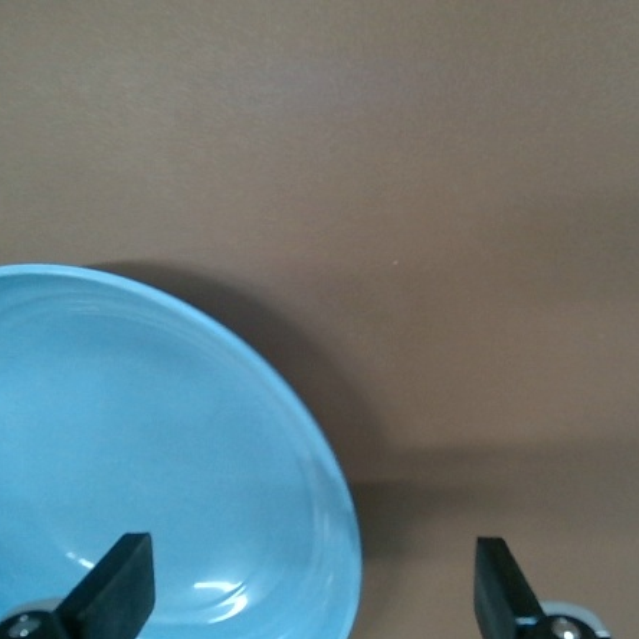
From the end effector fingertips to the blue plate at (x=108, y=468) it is 0.105 meters.
